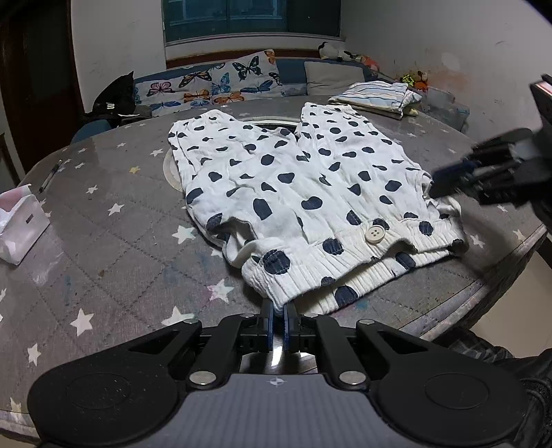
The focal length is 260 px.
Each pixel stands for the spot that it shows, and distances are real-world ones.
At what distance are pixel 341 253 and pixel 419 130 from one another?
1.667 feet

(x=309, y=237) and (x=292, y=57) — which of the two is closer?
(x=309, y=237)

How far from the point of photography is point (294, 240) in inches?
7.90

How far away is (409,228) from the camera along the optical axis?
0.727 feet

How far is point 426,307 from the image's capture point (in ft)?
0.577

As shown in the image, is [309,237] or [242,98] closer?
[309,237]

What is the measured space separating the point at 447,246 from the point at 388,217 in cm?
6.9

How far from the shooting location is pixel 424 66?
1.561 m

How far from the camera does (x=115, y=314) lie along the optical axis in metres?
0.169

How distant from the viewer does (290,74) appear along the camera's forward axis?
181.7cm

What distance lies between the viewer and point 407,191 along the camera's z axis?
26.5 centimetres

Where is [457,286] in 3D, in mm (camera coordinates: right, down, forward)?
(162, 40, 188)

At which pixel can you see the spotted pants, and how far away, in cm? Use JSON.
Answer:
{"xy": [304, 193], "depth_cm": 25.7}

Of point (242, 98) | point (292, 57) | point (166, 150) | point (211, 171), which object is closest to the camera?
point (211, 171)

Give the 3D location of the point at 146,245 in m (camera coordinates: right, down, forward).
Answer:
(-0.126, 0.003, 0.223)

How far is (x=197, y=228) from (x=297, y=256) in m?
0.112

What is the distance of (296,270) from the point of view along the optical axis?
0.556 feet

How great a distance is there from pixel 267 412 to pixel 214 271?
0.536ft
